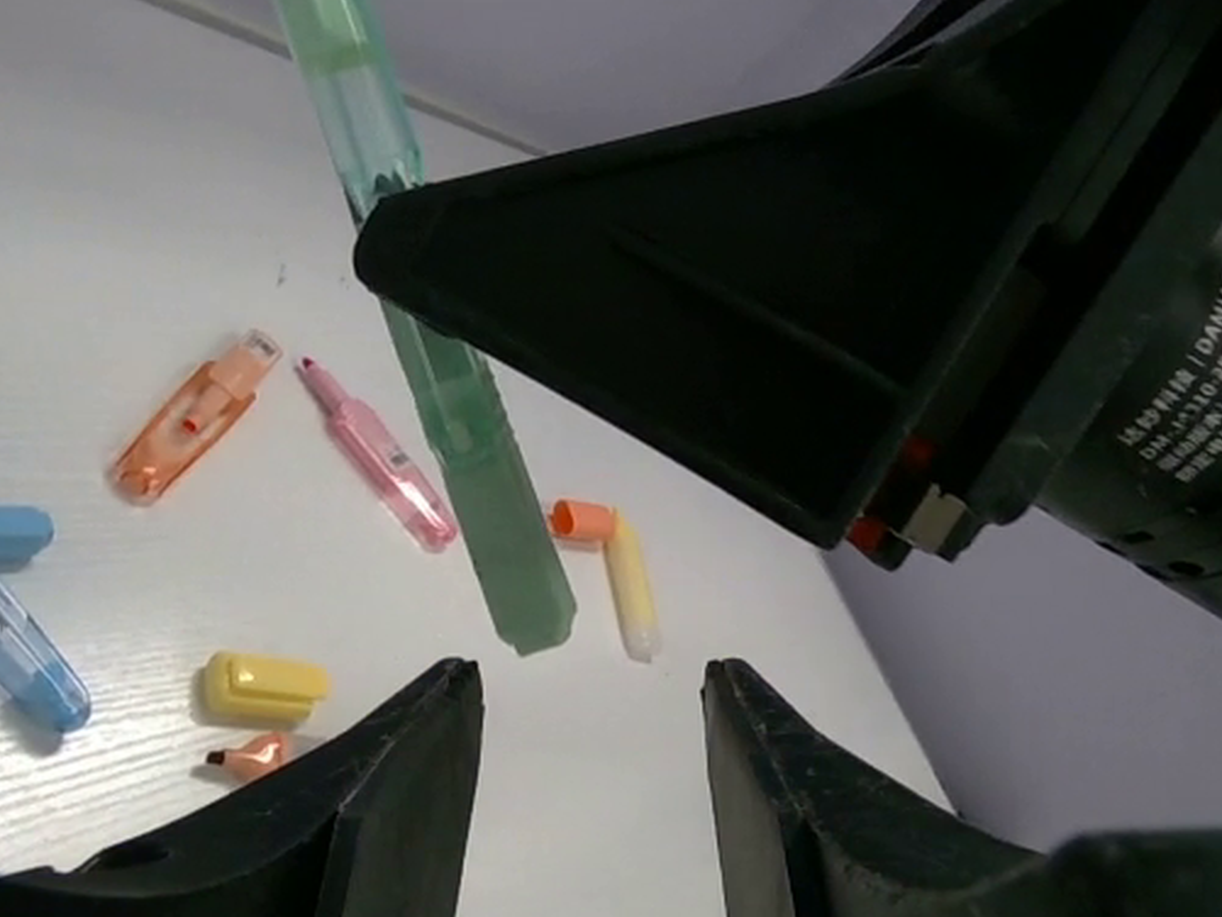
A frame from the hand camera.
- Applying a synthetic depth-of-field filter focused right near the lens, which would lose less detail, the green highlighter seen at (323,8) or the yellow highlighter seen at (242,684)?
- The green highlighter.
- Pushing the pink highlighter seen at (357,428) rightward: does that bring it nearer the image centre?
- Yes.
